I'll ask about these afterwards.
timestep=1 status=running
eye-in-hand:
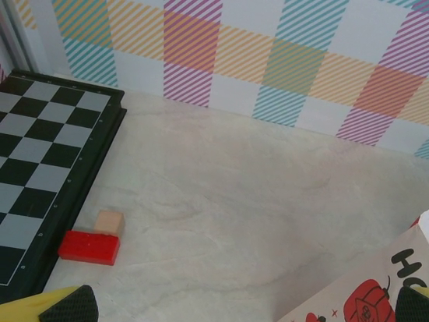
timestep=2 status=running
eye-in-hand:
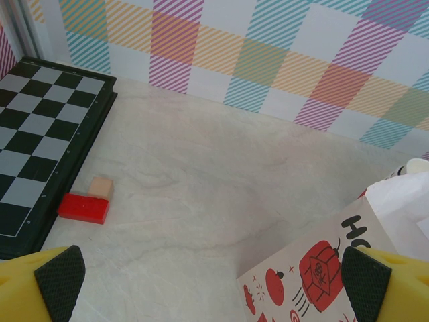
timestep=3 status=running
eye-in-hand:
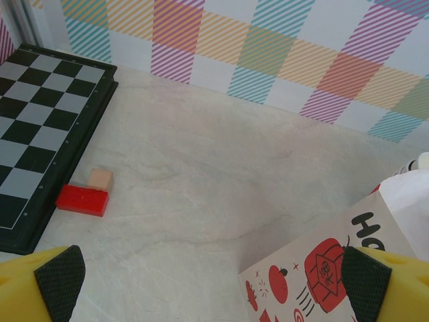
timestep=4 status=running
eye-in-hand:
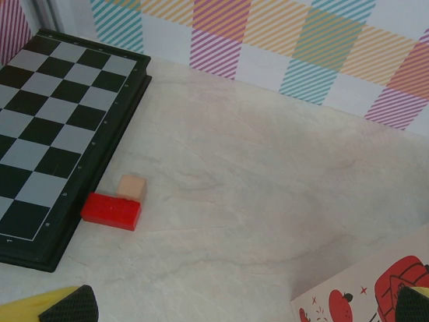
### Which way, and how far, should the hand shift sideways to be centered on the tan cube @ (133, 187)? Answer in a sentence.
Taken left-right from the claw, the tan cube @ (133, 187) is located 14.0 cm left.

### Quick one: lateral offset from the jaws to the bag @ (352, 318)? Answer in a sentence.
The left/right displacement of the bag @ (352, 318) relative to the tool tip is 9.1 cm right.

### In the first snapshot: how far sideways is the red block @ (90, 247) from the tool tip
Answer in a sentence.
To line the gripper up with the red block @ (90, 247), it needs to move 18.8 cm left.

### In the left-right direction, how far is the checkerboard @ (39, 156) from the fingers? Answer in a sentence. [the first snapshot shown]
The off-center distance of the checkerboard @ (39, 156) from the gripper centerline is 27.7 cm left.

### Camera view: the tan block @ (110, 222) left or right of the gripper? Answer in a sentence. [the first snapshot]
Horizontally, the tan block @ (110, 222) is offset from the gripper to the left.

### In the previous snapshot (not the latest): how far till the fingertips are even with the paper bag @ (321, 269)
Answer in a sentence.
The fingertips would come level with the paper bag @ (321, 269) after a forward move of 8.5 cm.

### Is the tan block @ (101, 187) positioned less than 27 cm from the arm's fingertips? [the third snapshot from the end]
No

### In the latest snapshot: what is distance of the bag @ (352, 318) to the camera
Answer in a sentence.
The picture puts the bag @ (352, 318) at a depth of 25.5 cm.

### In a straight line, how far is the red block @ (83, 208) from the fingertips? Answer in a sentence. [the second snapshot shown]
The gap from the gripper tips to the red block @ (83, 208) is around 34.4 cm.

